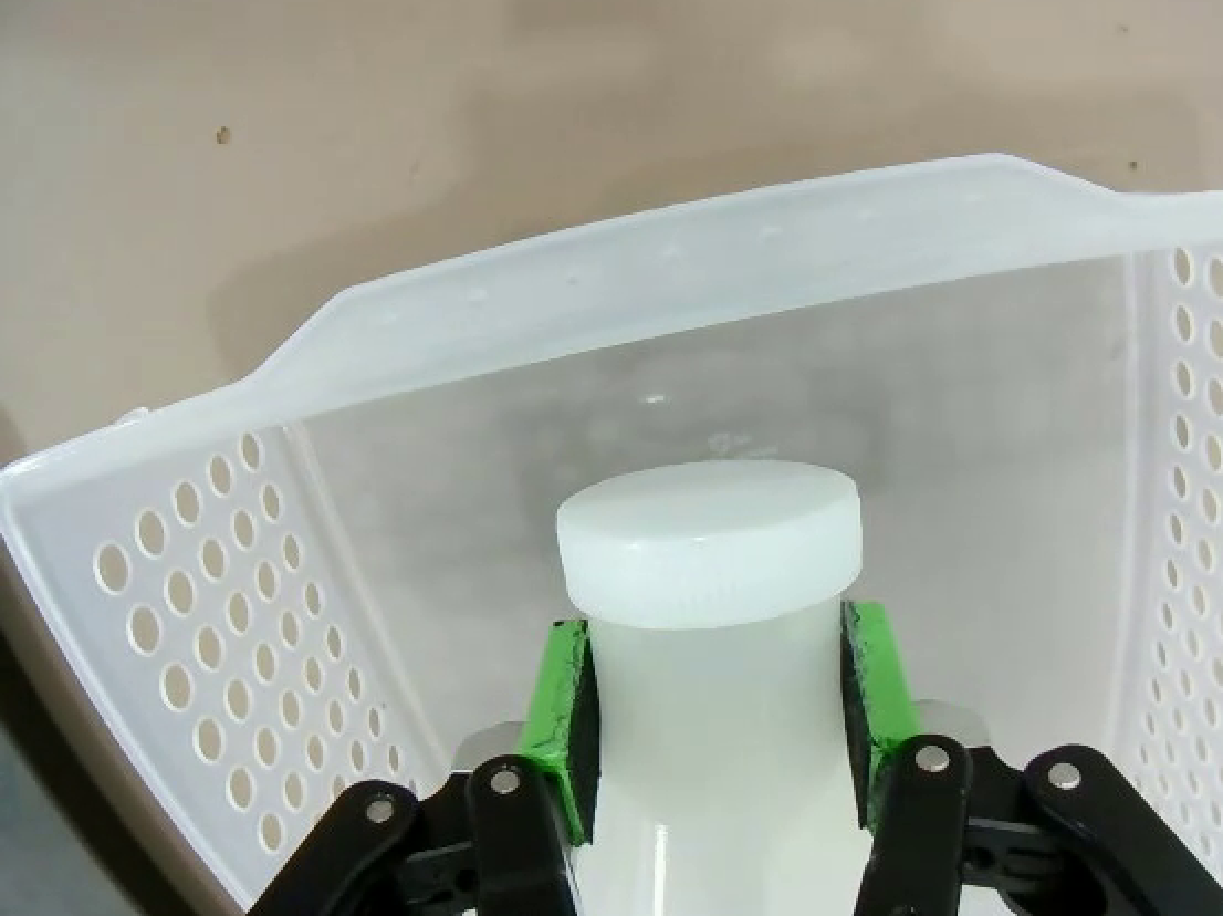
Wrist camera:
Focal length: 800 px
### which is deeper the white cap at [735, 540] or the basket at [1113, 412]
The basket.

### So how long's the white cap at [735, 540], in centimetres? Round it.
Approximately 5 centimetres.

